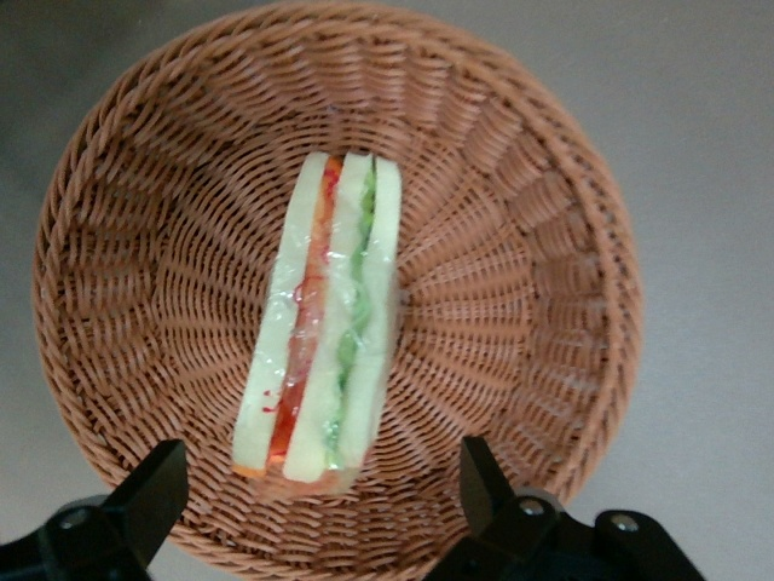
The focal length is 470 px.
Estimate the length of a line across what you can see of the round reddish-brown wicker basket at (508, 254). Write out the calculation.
Actual span ≈ 28.9 cm
Edges: (33, 291), (640, 291)
Span in pixels = 640 - 33 = 607 px
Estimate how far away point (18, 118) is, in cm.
27.0
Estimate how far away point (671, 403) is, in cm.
27.6
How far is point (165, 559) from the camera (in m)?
0.321
